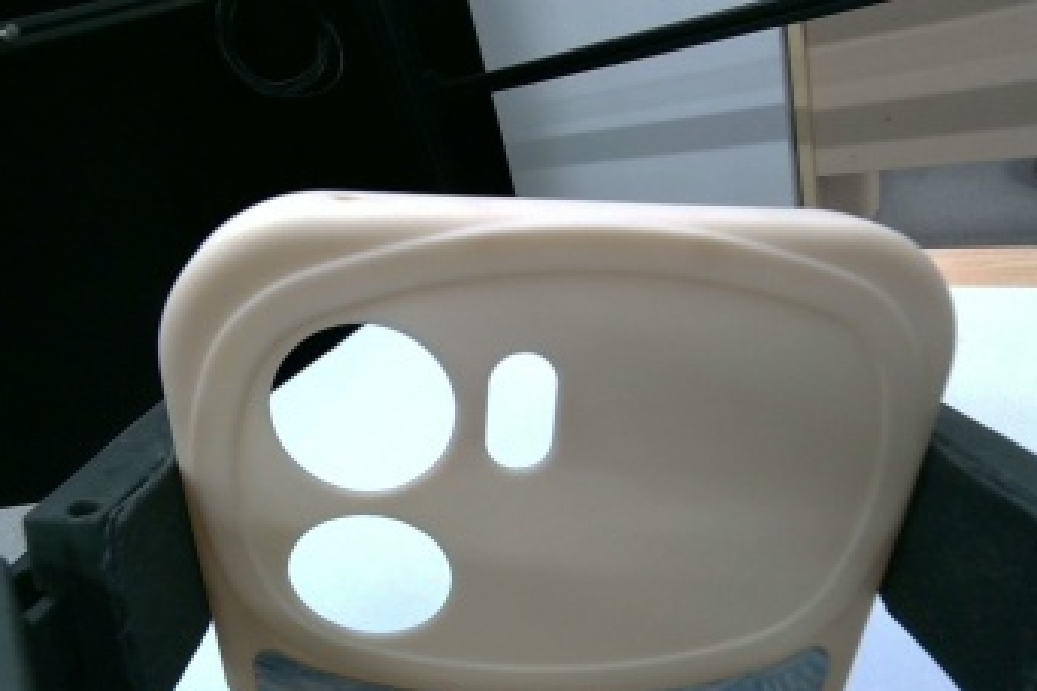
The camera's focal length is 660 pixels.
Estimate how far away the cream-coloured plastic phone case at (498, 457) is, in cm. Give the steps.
Physical size ≈ 8.2 cm
Opposite edges: (177, 457), (920, 457)
Size in pixels = 920 - 177 = 743 px
Distance = focal length * physical size / size in pixels = 660 * 8.2 / 743 = 7.3 cm
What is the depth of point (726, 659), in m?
0.080
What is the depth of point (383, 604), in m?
0.300
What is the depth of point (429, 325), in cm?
6.7
